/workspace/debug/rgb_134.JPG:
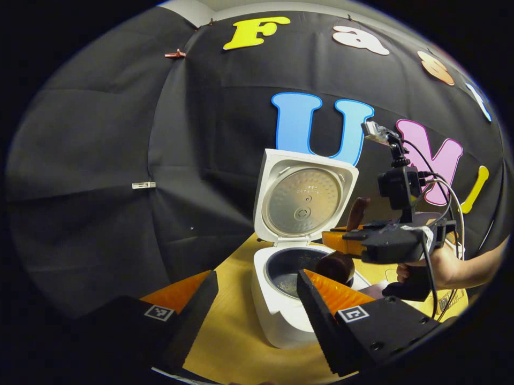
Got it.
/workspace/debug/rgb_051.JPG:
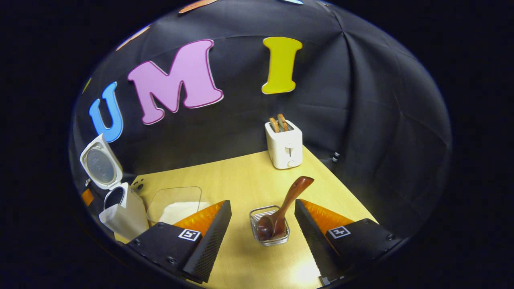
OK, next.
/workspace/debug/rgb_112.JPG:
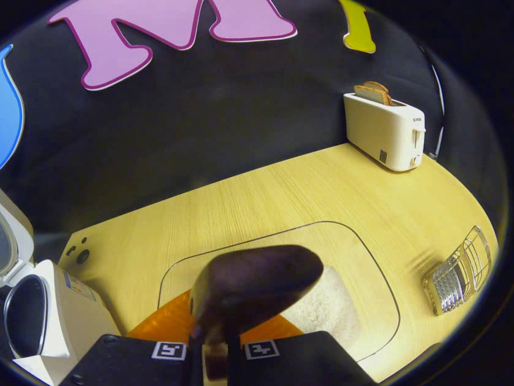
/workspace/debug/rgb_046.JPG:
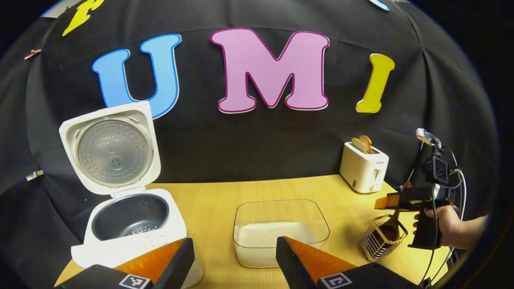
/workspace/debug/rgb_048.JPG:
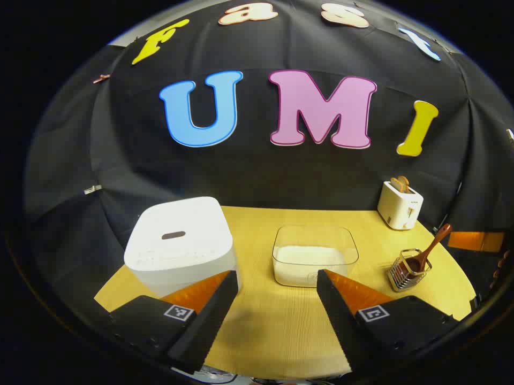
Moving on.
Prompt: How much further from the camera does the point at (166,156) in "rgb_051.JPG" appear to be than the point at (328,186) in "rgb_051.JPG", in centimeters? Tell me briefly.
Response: By about 15.9 centimeters.

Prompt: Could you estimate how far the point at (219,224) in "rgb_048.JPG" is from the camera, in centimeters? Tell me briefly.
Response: Looks like 34.5 centimeters.

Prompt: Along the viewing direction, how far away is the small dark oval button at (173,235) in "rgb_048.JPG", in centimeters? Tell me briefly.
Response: 30.8 centimeters from the camera.

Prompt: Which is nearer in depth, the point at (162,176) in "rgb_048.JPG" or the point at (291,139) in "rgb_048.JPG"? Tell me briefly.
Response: The point at (291,139) in "rgb_048.JPG", by the look of it.

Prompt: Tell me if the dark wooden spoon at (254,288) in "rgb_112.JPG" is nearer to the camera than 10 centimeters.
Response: yes

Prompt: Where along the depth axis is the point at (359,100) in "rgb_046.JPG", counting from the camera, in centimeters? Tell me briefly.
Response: Roughly 53.0 centimeters.

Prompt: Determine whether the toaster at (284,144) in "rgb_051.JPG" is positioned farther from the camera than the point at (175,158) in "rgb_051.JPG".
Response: no

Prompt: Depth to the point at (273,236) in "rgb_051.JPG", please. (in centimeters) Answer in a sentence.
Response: The camera is 19.7 centimeters from the point at (273,236) in "rgb_051.JPG".

